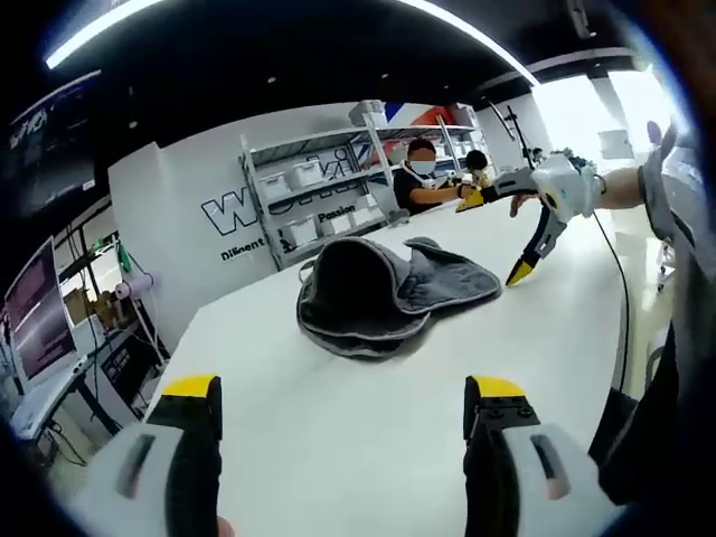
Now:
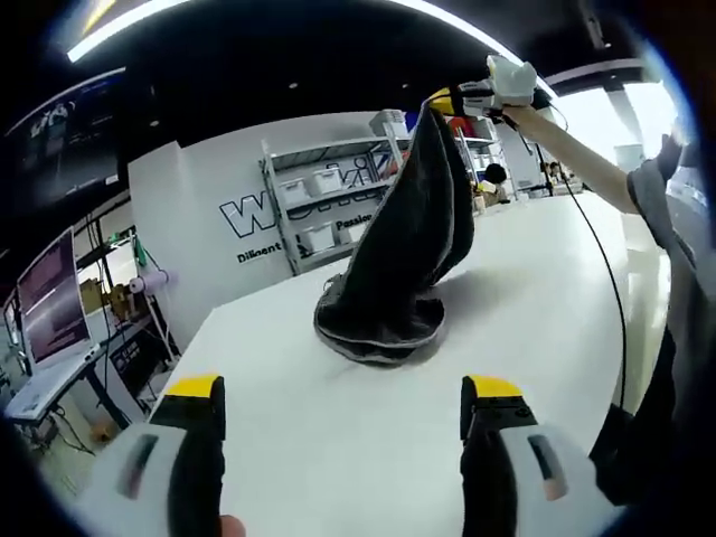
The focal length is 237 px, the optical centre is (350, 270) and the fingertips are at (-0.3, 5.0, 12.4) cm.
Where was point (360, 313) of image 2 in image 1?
[342, 307]
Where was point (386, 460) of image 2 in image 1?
[380, 458]
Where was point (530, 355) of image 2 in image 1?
[523, 345]
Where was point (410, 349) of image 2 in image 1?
[397, 341]
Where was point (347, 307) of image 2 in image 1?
[326, 302]
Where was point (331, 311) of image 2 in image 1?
[312, 307]
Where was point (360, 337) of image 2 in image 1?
[344, 330]
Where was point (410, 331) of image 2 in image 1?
[396, 323]
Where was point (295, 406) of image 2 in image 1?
[285, 405]
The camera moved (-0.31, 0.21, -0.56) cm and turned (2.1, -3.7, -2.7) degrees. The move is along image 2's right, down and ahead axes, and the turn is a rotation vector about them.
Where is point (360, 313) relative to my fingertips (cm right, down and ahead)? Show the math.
Same point in image 1: (342, 307)
Lens distortion: small
Corrected for the turn = (342, 307) rotated by (-2.1, 3.7, 2.7) degrees = (355, 316)
Disparity in x = 355 - 360 = -5 px, too small to triangulate
Depth ≈ 37.0 cm
Right of the camera = (x - centre x) * depth / focal length = (360 - 350) * 37.0 / 237 = 1.6 cm
Down from the camera = (y - centre y) * depth / focal length = (313 - 270) * 37.0 / 237 = 6.7 cm
From the fingertips = (right, down, depth) - fingertips = (1.6, 6.7, 37.0) - (-0.3, 5.0, 12.4) = (1.9, 1.7, 24.6) cm
If I closed now, would that point be between the fingertips? no
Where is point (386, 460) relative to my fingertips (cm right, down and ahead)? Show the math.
Same point in image 1: (380, 458)
Lens distortion: too large to triangulate
Depth ≈ 13.9 cm
Right of the camera ≈ 2.8 cm
Down from the camera ≈ 14.8 cm
From the fingertips = (right, down, depth) - fingertips = (2.8, 14.8, 13.9) - (-0.3, 5.0, 12.4) = (3.1, 9.8, 1.5) cm
If I closed now, would that point be between the fingertips? no
